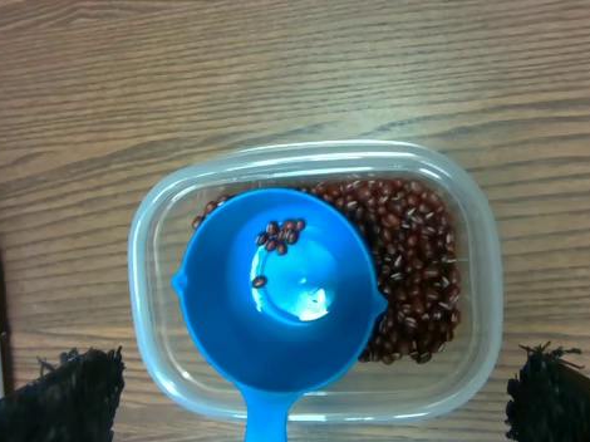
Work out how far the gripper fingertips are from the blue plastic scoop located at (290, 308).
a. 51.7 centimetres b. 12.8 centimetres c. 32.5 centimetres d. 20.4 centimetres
b. 12.8 centimetres
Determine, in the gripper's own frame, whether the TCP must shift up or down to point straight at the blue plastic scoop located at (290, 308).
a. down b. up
a. down
